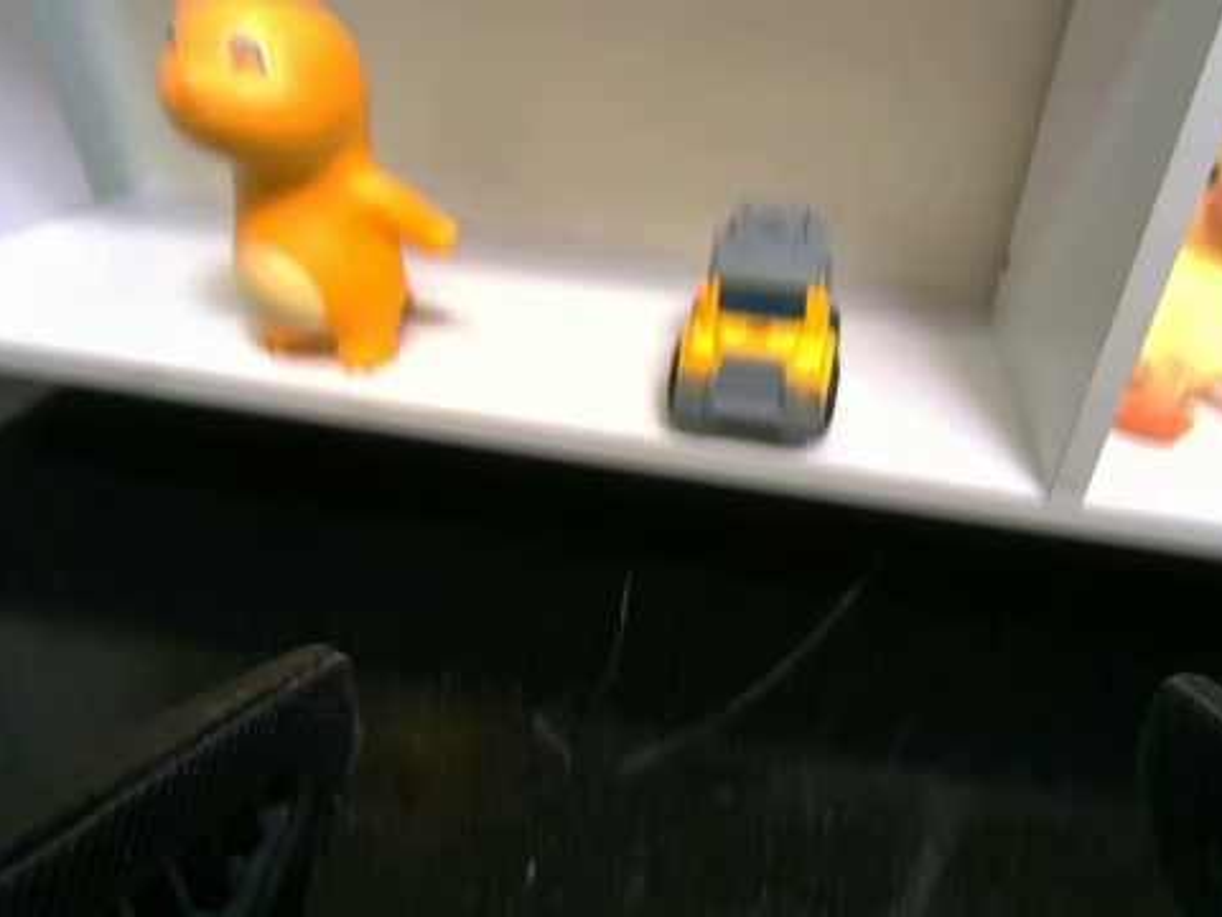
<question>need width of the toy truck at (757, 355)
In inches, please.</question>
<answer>2.1 in</answer>
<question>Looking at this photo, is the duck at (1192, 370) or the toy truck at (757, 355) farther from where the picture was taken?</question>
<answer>the duck</answer>
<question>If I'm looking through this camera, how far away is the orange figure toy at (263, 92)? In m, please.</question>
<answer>0.268 m</answer>
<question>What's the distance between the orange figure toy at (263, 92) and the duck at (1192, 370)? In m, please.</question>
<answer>0.365 m</answer>
